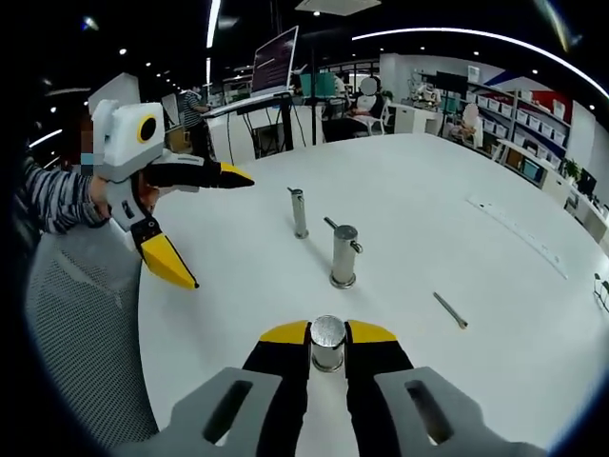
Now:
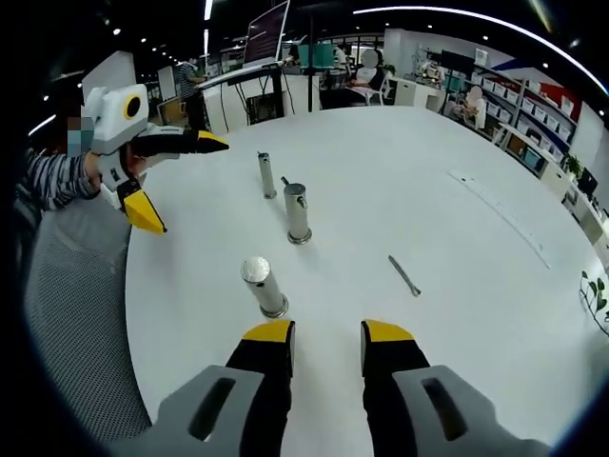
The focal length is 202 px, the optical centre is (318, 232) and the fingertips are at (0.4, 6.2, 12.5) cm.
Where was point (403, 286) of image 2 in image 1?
[450, 320]
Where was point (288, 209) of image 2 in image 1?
[336, 253]
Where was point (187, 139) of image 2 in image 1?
[208, 171]
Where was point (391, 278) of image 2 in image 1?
[438, 314]
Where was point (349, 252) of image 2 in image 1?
[396, 293]
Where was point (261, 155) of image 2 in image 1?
[294, 192]
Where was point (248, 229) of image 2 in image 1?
[284, 273]
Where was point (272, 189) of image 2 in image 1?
[304, 228]
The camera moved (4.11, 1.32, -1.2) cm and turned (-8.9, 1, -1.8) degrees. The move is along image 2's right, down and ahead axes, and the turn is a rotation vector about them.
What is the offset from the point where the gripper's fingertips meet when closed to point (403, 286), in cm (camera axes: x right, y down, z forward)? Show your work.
Match in image 1: (450, 320)
Lens distortion: too large to triangulate
Depth by eye ≈ 18.2 cm
Right of the camera ≈ 8.4 cm
Down from the camera ≈ 5.2 cm
Offset = (right, down, depth) - fingertips = (8.4, 5.2, 18.2) - (0.4, 6.2, 12.5) = (8.0, -1.0, 5.7) cm
Would closing now pinch that exact spot? no
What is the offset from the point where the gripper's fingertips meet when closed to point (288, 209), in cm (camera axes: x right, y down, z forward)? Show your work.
Match in image 1: (336, 253)
Lens distortion: small
Without the rotation = (336, 253) rotated by (8.9, -1, 1.8) degrees = (332, 222)
Parallax in x = 332 - 288 = 44 px
Pixels from centre = 332 - 318 = 14 px
Depth = (focal length * move right - pixels from centre * move ahead) / parallax = (202 * 4.11 - 14 * (-1.2)) / 44 = (830.22 - (-16.8)) / 44 = 847.02 / 44 = 19.3 cm
Right of the camera = (x - centre x) * depth / focal length = (288 - 318) * 19.3 / 202 = -2.9 cm
Down from the camera = (y - centre y) * depth / focal length = (209 - 232) * 19.3 / 202 = -2.2 cm
Offset = (right, down, depth) - fingertips = (-2.9, -2.2, 19.3) - (0.4, 6.2, 12.5) = (-3.3, -8.4, 6.8) cm
Would closing now pinch that exact spot? no
